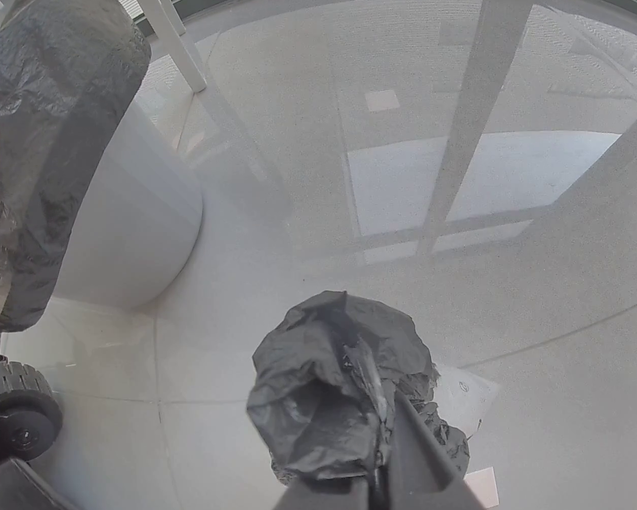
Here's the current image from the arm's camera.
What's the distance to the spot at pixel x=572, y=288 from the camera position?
16.0 centimeters
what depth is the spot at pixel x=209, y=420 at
21.7 centimeters
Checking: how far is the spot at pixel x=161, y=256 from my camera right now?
23.5 centimeters
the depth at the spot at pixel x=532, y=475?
12.4 centimeters
